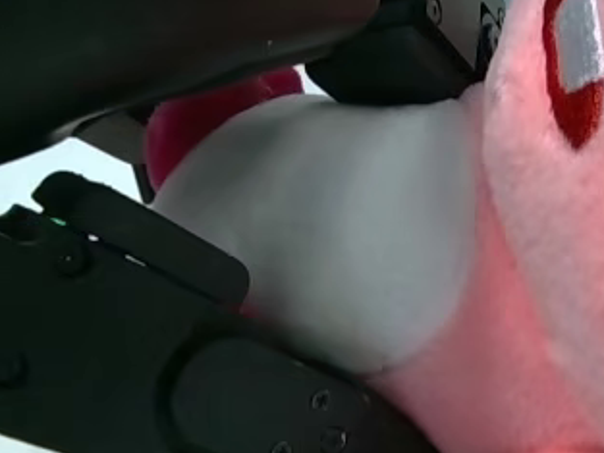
Give the depth of the point at (180, 355) relative to the camera. (Unit: cm) Answer: About 9.1 centimetres from the camera.
Depth of the point at (27, 41) from the viewer, in cm? Answer: 6.3 centimetres.
Estimate the real-world distance between the point at (199, 33) and the point at (47, 238). (Unit: cm) Answer: Best guess: 2.8 centimetres.
What's the depth of the point at (263, 448) in this frame, in cm? Answer: About 9.5 centimetres from the camera.
What is the depth value of the point at (47, 238), in cm? Answer: 8.3 centimetres from the camera.
Estimate, in the real 3D scene, the distance from the point at (263, 448) to the point at (180, 355). (Unit: cm) Answer: Estimated: 1.6 centimetres.
Can you tell how far the point at (95, 18) is from the camera, in cm? Answer: Looks like 6.6 centimetres.
